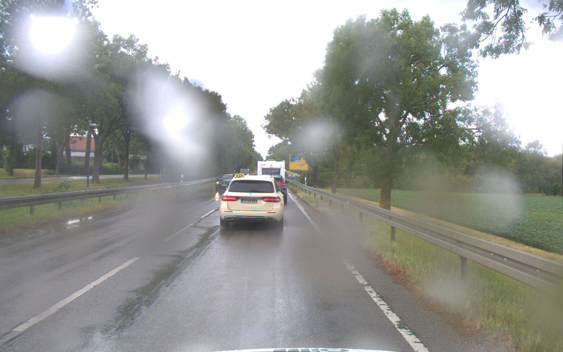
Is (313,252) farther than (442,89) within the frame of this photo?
No

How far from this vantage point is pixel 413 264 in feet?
24.6

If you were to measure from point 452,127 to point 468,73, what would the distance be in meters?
6.32

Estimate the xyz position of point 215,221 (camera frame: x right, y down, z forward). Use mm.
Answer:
(-2269, 1469, 15231)

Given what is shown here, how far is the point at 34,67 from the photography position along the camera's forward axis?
2704cm

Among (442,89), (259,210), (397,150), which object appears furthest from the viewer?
(397,150)

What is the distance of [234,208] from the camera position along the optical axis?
12.8 meters

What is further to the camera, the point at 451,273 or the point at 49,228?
the point at 49,228

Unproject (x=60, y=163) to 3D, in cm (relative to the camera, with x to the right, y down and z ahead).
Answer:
(-3269, -137, 6874)

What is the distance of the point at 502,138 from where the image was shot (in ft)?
69.4

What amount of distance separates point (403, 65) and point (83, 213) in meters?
13.5

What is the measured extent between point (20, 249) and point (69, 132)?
2722 cm

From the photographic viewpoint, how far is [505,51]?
32.7 ft

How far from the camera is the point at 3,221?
1272 cm

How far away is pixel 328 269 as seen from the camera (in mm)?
7794

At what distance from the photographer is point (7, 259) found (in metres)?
8.16

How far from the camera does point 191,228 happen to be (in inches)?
520

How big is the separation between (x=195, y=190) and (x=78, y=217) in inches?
1024

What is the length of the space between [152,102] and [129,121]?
157 inches

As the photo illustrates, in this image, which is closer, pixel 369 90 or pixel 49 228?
pixel 49 228

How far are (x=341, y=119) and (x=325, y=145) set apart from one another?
19.0 m

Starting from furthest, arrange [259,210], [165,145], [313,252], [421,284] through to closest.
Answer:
[165,145] → [259,210] → [313,252] → [421,284]

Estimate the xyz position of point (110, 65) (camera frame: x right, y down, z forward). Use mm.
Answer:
(-14636, -8554, 39519)
